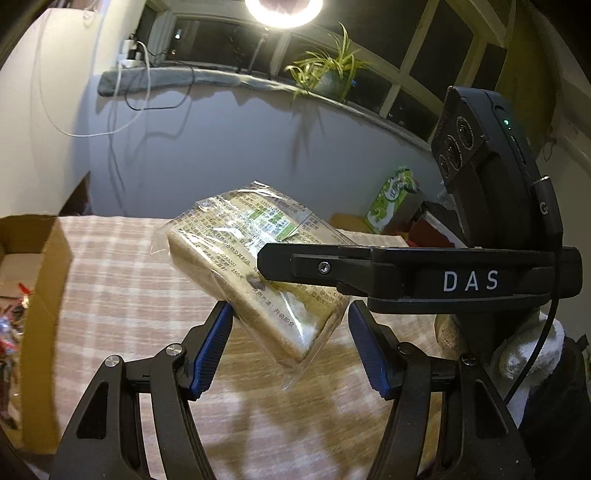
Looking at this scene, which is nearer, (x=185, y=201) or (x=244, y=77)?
(x=244, y=77)

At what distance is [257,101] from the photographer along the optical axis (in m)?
0.557

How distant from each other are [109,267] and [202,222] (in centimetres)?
18.5

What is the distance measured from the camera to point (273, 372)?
0.650 feet

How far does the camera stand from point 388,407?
0.191 meters

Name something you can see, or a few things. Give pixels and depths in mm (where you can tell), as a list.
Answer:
- clear-wrapped bread pack (251, 259)
- plant (329, 74): 547 mm
- green carton (392, 203): 862 mm

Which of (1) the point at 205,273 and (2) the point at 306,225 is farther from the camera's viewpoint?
(2) the point at 306,225

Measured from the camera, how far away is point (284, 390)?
0.186 meters

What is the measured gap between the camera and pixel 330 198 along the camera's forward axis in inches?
35.16

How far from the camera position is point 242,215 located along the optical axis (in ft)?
0.474

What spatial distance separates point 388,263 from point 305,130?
0.709m

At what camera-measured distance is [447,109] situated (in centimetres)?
8.8

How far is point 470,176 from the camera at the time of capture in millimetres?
91

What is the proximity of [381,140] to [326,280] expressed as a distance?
84.6 cm

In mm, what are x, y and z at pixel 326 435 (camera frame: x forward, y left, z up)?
(158, -33, -180)

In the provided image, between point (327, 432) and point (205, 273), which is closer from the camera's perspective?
point (205, 273)

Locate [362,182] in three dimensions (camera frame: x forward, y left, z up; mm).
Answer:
(877, -290, 257)

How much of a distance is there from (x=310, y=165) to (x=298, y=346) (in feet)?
2.422
